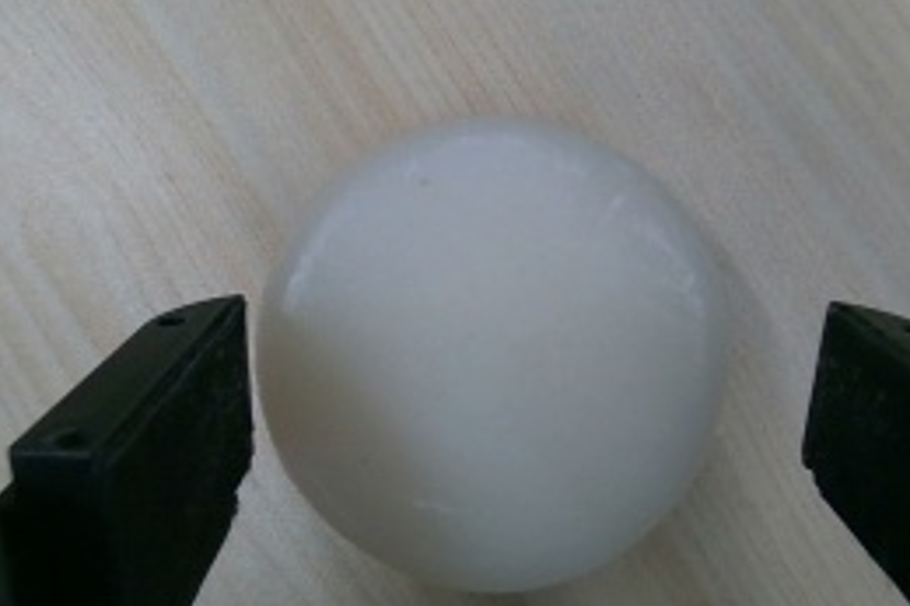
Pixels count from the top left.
For the white ball, the width is 2.4 inches.
